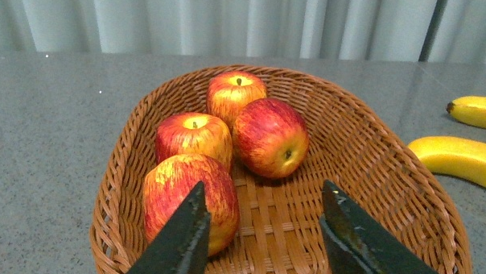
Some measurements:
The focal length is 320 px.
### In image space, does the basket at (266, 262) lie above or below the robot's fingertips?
In the photo, the basket at (266, 262) is below the robot's fingertips.

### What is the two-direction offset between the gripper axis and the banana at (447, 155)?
It's 21.7cm to the right and 12.8cm down.

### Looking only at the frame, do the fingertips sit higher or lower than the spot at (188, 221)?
In the frame, the fingertips appear higher than the spot at (188, 221).

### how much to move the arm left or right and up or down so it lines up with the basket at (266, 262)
Adjust 1.9cm to the right and 13.9cm down.

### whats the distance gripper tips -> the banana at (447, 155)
It's 31.4cm.

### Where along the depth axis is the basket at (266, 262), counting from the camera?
Around 23.3cm.

